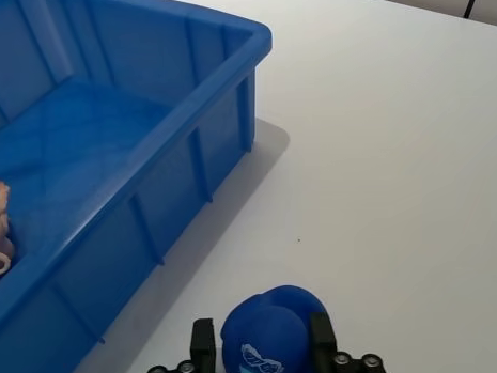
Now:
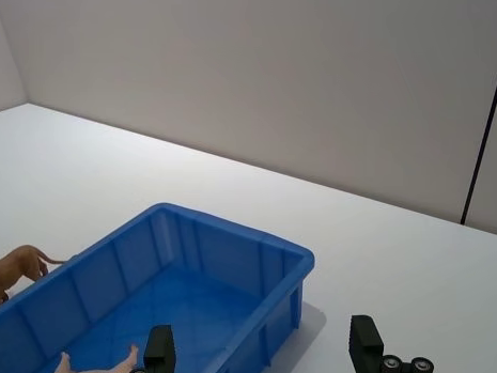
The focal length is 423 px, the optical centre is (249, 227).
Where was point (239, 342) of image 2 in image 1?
[151, 154]
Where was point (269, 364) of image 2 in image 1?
[211, 200]
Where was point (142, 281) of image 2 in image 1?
[26, 102]
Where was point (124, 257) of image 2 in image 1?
out of view
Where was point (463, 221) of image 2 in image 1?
[467, 14]
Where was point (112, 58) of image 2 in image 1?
out of view
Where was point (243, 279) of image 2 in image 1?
[170, 89]
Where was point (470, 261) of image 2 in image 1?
[478, 62]
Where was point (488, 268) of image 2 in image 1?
out of view
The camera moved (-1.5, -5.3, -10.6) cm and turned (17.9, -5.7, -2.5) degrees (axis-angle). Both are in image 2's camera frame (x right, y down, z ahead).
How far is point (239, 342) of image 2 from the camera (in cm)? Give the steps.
Same point in image 1: (151, 154)
Lens distortion: small
Corrected for the turn = (151, 154) rotated by (-17.9, 5.7, 2.5) degrees = (196, 284)
Parallax in y = 284 - 342 = -58 px
Pixels from centre = 284 - 227 = 57 px
Depth = (focal length × move down - pixels from centre × move ahead) / parallax = (423 × (-5.3) - 57 × (-10.6)) / (-58) = (-2241.9 - (-604.2)) / (-58) = -1637.7 / (-58) = 28.2 cm
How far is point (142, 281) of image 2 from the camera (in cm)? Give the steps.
Same point in image 1: (26, 102)
Lens distortion: small
Corrected for the turn = (26, 102) rotated by (-17.9, 5.7, 2.5) degrees = (88, 232)
Parallax in x = 88 - 142 = -54 px
Pixels from centre = 88 - 249 = -161 px
Depth = (focal length × move right - pixels from centre × move ahead) / parallax = (423 × (-1.5) - (-161) × (-10.6)) / (-54) = (-634.5 - 1706.6) / (-54) = -2341.1 / (-54) = 43.4 cm
